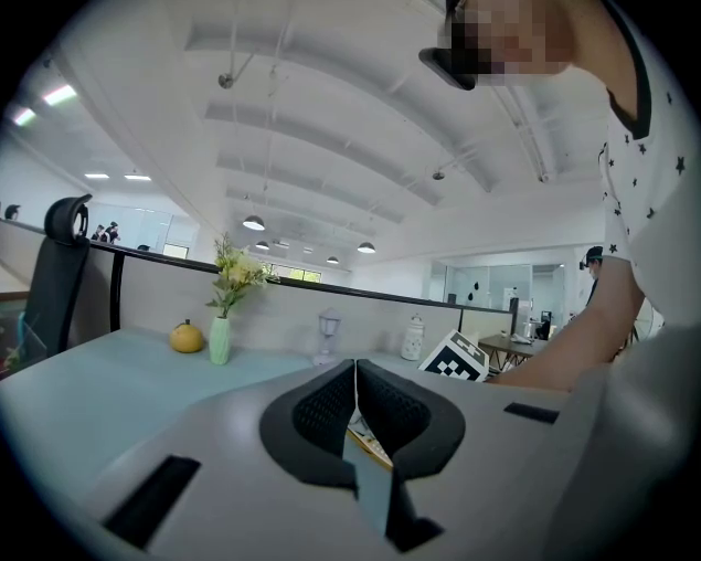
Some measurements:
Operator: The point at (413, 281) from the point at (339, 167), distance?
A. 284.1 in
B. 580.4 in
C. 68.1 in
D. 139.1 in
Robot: D. 139.1 in
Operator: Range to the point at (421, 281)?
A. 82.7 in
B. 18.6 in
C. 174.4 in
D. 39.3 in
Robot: C. 174.4 in
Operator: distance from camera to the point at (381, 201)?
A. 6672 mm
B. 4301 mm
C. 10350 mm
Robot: B. 4301 mm
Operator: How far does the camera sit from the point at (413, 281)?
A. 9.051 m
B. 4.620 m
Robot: B. 4.620 m
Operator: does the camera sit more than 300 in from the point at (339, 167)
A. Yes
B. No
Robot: B. No
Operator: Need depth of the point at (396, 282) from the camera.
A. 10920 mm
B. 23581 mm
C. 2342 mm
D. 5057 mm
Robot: D. 5057 mm
